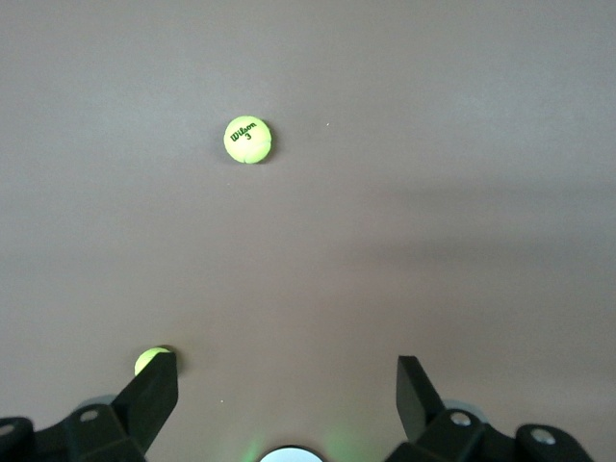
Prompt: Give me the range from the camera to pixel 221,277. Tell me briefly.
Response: The camera is 637 mm from pixel 221,277.

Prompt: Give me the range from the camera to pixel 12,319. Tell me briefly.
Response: The camera is 657 mm from pixel 12,319.

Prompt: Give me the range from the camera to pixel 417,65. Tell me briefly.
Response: The camera is 559 mm from pixel 417,65.

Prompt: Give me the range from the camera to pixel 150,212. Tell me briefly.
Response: The camera is 613 mm from pixel 150,212.

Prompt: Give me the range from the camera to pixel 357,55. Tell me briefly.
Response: The camera is 557 mm from pixel 357,55.

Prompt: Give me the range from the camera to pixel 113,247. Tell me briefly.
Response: The camera is 627 mm from pixel 113,247.

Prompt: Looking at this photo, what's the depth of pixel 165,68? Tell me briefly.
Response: The depth is 564 mm.

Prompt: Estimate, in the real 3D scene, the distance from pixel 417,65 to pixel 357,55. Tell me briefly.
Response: Approximately 91 mm.

